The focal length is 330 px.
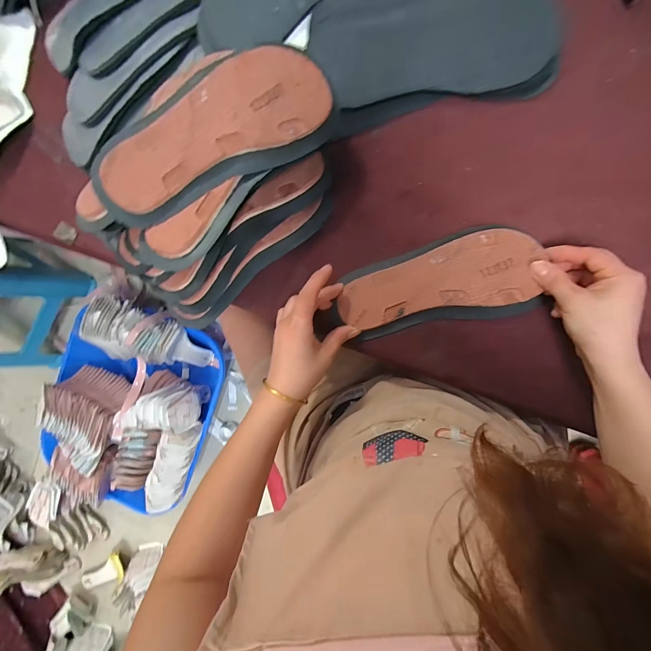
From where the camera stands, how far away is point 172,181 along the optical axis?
322 millimetres

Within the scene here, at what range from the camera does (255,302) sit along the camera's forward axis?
435mm

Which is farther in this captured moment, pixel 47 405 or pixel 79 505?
pixel 79 505

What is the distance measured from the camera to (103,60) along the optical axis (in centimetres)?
38.5

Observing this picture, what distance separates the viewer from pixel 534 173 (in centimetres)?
37.5

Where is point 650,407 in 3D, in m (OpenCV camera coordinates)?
(0.281, 0.071, 0.285)

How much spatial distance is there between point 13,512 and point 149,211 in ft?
4.80

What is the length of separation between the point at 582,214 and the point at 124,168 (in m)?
0.48

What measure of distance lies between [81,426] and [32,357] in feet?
1.36

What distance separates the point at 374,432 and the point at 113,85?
500mm

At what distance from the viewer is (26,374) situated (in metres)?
1.25

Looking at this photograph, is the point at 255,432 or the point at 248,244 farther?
the point at 248,244

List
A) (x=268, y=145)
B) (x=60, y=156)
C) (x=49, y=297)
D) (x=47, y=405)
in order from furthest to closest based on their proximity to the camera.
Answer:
(x=49, y=297)
(x=47, y=405)
(x=60, y=156)
(x=268, y=145)

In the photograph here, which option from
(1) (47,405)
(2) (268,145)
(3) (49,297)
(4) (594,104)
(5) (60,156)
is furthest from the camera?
(3) (49,297)

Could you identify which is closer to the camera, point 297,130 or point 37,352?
point 297,130

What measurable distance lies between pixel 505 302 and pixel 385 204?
0.579 ft

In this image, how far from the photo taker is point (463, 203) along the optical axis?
1.275 feet

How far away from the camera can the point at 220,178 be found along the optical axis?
330 mm

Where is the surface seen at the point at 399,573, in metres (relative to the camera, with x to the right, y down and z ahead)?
(0.040, 0.133, 0.176)

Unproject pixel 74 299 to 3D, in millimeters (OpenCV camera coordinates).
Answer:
(-935, -96, 1229)

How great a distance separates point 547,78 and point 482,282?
0.753 feet

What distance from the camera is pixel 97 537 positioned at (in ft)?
3.93

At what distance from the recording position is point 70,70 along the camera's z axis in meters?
0.41
